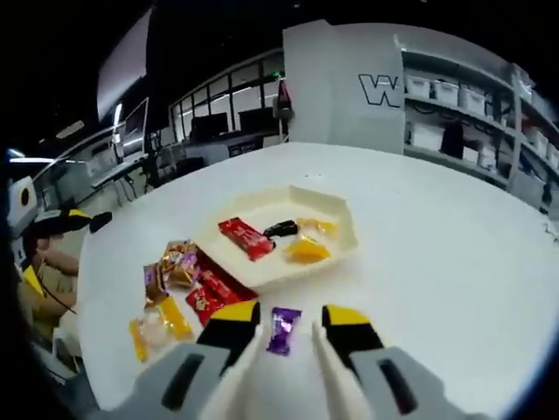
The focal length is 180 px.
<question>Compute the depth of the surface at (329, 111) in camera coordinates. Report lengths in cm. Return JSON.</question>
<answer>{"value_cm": 210.9}</answer>
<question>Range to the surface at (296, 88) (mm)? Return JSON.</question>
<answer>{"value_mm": 2100}</answer>
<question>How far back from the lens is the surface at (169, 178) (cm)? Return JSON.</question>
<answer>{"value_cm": 361.0}</answer>
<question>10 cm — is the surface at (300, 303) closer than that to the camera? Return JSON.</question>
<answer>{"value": false}</answer>
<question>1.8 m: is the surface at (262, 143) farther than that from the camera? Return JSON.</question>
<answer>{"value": true}</answer>
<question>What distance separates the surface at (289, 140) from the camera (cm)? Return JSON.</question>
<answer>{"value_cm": 256.9}</answer>
